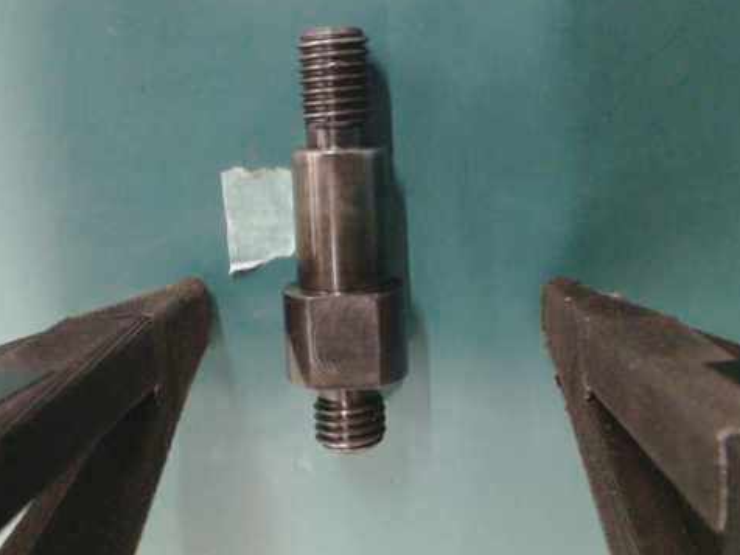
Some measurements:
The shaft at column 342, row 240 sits 15 centimetres from the camera.
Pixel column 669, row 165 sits 16 centimetres from the camera.
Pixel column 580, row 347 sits 14 centimetres from the camera.
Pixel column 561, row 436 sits 17 centimetres from the camera.
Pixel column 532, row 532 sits 18 centimetres from the camera.
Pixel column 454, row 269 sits 17 centimetres from the camera.
